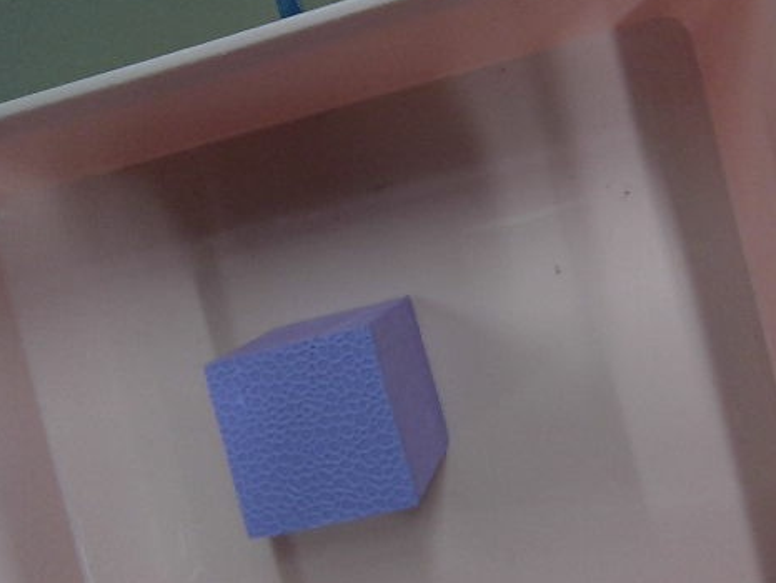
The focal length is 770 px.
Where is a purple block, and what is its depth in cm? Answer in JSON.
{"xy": [325, 405], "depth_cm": 25.3}
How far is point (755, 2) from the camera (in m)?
0.220
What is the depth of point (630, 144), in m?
0.296
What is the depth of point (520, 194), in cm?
30.3
